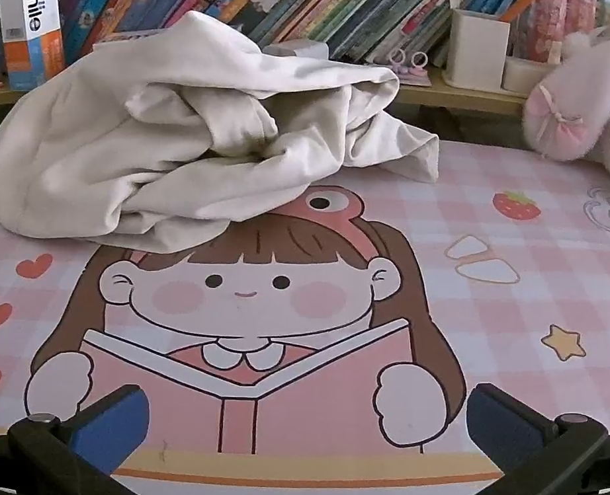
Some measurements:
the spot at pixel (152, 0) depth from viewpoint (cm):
45.7
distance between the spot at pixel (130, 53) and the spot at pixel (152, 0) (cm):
21.8
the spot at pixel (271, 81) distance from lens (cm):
28.6
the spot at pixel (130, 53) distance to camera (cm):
29.1
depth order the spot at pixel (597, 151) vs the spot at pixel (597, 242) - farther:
spot at pixel (597, 151)
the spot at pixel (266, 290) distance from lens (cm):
25.9
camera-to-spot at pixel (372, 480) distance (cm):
17.1
